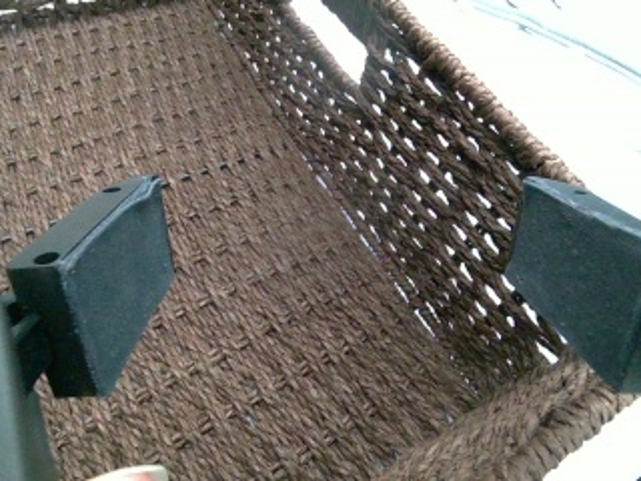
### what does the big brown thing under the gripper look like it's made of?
it looks like it's made of woven, twisted strands, kind of like wicker or rope.

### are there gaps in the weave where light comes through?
yes, along the side

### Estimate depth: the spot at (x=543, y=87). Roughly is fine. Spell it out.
thirty-six centimetres

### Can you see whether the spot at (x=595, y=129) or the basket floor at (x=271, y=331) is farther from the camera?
the spot at (x=595, y=129)

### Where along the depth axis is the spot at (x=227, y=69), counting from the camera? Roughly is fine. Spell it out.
thirty-one centimetres

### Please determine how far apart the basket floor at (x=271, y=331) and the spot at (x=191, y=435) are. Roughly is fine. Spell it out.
six centimetres

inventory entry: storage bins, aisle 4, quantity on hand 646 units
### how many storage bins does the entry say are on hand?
the entry says there are 646 units on hand.

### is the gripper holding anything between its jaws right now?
no, nothing between them

